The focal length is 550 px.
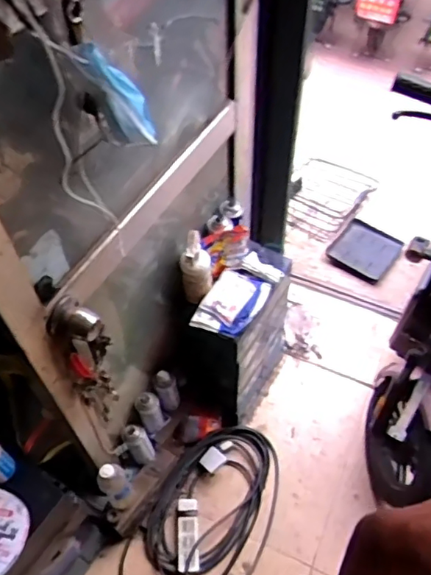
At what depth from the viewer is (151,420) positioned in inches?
58.89

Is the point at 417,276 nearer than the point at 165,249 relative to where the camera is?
No

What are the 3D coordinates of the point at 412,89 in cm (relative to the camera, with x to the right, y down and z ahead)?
(37.7, -37.9, 104.7)

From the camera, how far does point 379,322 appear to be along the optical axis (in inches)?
82.83

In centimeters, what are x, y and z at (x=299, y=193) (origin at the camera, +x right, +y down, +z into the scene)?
(37.2, -41.1, 241.0)

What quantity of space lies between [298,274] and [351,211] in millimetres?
398

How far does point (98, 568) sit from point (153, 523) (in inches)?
7.22

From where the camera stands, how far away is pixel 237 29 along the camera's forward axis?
114.1cm

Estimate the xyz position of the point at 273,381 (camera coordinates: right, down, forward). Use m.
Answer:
(0.202, 0.323, 1.874)

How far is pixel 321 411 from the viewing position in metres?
1.823

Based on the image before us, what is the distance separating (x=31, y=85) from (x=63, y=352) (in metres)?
0.451

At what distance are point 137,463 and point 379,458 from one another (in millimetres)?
701

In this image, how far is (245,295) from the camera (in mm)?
1375

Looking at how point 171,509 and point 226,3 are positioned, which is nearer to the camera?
point 226,3

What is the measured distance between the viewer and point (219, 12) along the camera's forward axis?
1.067 m

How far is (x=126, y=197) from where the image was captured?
121.3 centimetres

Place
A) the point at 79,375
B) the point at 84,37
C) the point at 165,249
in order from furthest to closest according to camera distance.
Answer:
1. the point at 165,249
2. the point at 79,375
3. the point at 84,37

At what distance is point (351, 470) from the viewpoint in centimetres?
167.8

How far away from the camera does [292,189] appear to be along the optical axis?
240.0 cm

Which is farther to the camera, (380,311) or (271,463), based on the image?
(380,311)

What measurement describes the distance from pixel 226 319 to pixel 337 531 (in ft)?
2.466

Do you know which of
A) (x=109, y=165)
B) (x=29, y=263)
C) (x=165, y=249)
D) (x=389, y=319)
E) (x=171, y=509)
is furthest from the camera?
(x=389, y=319)

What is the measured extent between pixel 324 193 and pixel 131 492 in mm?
1544
